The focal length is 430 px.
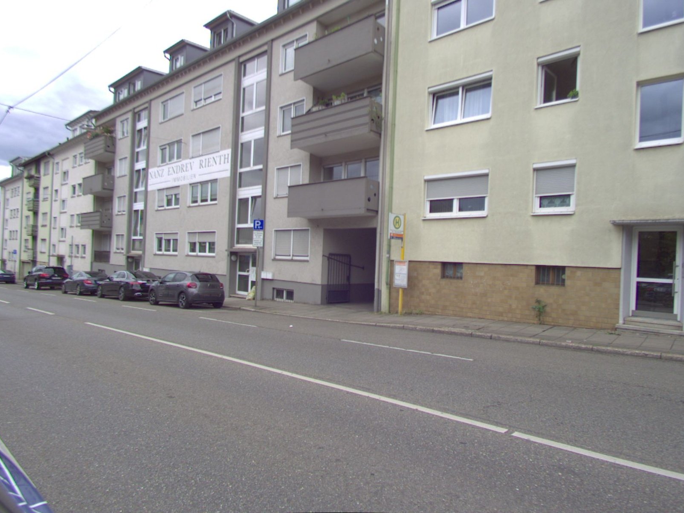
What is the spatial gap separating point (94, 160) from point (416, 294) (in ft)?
100

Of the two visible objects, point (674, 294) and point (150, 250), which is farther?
point (150, 250)

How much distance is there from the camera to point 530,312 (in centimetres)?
1176

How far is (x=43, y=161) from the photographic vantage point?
45.6 metres

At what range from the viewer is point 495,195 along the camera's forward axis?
12491mm

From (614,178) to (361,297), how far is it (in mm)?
11063

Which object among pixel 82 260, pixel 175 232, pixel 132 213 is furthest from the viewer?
pixel 82 260

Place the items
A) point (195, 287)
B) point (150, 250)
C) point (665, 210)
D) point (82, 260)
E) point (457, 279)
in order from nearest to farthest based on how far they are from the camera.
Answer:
1. point (665, 210)
2. point (457, 279)
3. point (195, 287)
4. point (150, 250)
5. point (82, 260)

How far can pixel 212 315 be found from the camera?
48.7 ft

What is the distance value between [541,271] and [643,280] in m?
2.31

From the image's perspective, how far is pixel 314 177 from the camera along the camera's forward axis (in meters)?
18.1

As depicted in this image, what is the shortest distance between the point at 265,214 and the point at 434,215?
8.78 m

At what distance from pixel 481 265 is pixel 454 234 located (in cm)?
127

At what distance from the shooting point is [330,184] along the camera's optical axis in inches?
617

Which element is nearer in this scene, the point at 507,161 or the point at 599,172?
the point at 599,172

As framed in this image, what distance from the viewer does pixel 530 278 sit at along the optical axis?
11772 millimetres

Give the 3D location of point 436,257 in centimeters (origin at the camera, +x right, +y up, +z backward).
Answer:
(304, -4, -1371)

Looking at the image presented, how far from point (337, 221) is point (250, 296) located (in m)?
6.09

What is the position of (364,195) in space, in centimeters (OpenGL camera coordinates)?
(77, 205, -1461)

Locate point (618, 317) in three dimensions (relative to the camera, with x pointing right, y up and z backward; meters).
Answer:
(6.73, -1.45, -10.39)

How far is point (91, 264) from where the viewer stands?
34.7 meters

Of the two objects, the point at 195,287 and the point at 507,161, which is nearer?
the point at 507,161

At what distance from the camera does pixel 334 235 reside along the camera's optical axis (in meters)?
17.8
